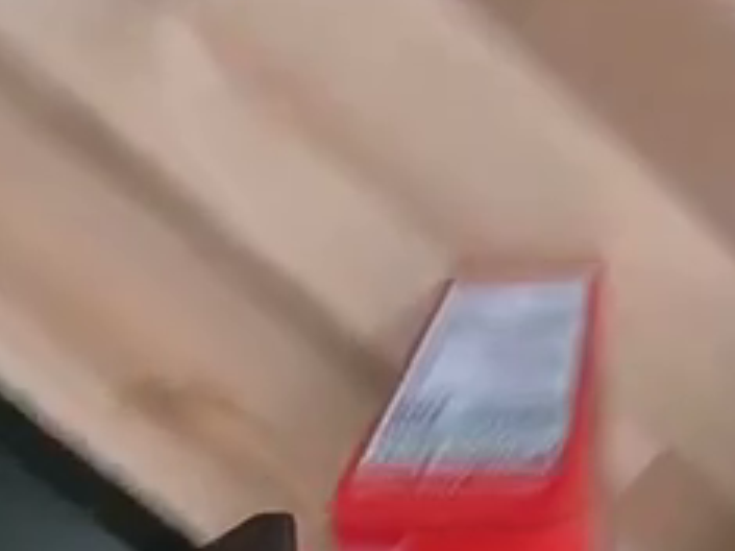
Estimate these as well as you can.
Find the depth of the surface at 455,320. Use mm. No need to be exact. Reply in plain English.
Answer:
Approximately 243 mm.
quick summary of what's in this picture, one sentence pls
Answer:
A motion-blurred close-up of a package with a printed label in front of a tan, streaky surface, with dark areas along the lower left edge.
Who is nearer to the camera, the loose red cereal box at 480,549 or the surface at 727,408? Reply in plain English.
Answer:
The loose red cereal box at 480,549 is nearer.
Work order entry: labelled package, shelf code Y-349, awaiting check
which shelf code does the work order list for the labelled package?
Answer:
The shelf code is Y-349.
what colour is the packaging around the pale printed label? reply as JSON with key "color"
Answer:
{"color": "red"}
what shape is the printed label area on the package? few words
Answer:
Roughly rectangular, seen at an angle
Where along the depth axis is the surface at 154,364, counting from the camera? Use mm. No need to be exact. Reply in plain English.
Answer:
It's 319 mm away.
